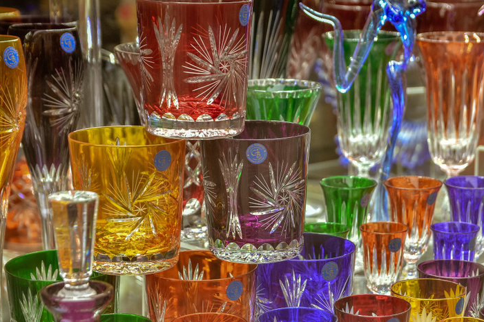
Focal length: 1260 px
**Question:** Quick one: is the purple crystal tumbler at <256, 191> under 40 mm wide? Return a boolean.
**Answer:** False

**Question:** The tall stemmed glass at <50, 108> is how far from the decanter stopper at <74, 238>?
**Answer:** Roughly 269 mm.

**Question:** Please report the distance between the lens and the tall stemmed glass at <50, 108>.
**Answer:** Roughly 985 mm.

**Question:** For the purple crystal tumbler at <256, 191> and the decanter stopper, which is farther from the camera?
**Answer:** The purple crystal tumbler.

